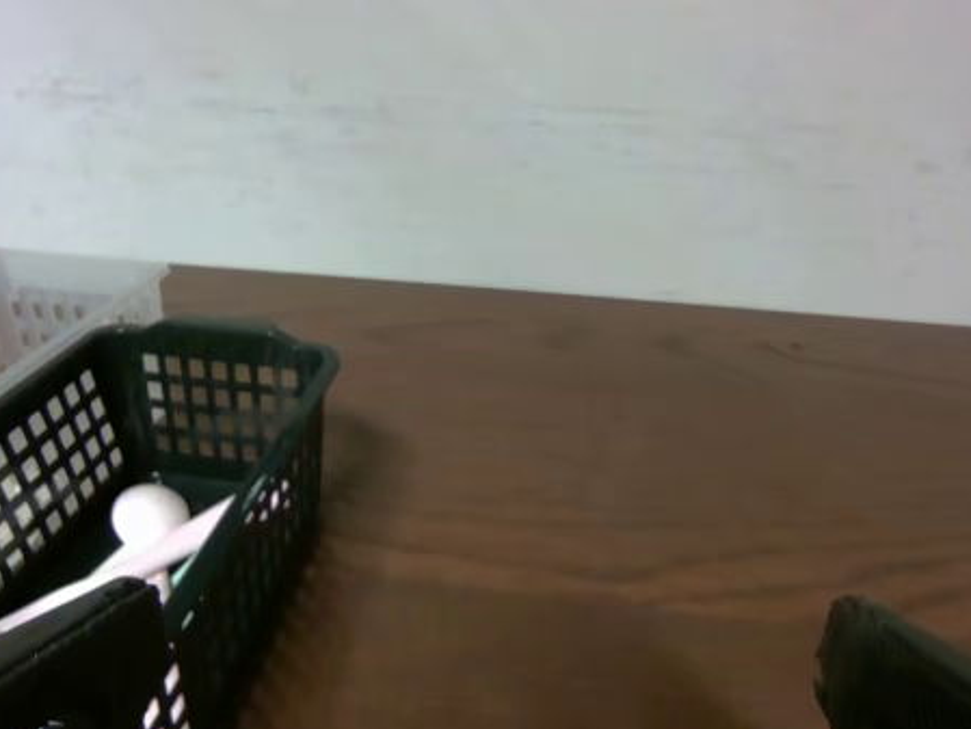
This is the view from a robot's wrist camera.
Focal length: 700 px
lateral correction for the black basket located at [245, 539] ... left
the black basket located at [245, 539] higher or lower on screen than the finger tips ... higher
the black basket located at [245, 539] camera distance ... 262 millimeters
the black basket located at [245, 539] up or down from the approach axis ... down
